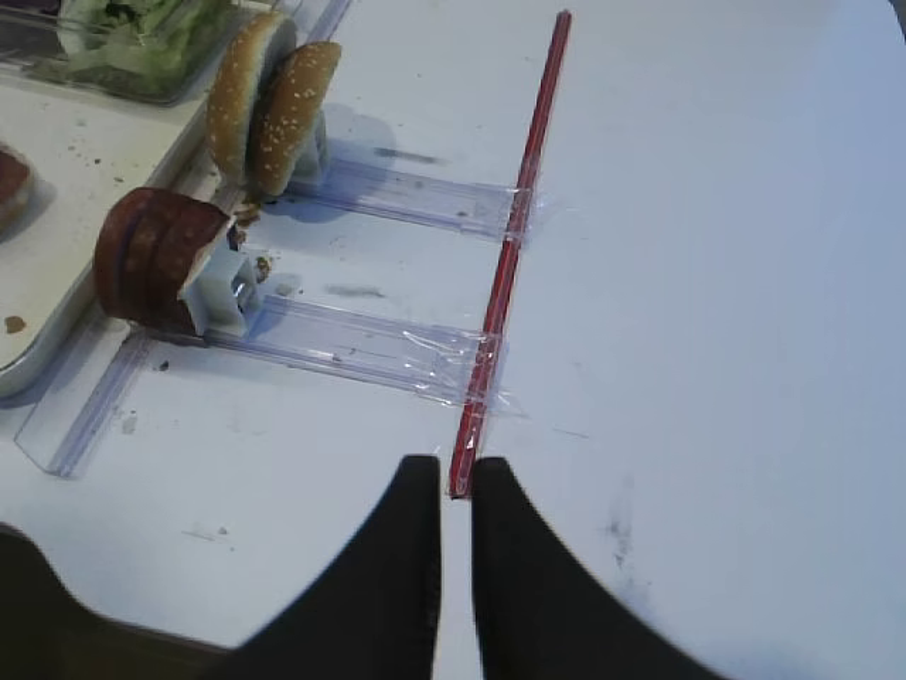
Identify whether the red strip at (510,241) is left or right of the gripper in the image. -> right
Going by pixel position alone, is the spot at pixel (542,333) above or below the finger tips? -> above
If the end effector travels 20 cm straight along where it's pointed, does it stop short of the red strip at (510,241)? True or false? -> true
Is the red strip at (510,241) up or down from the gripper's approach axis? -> down
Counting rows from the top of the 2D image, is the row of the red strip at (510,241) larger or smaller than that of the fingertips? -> smaller
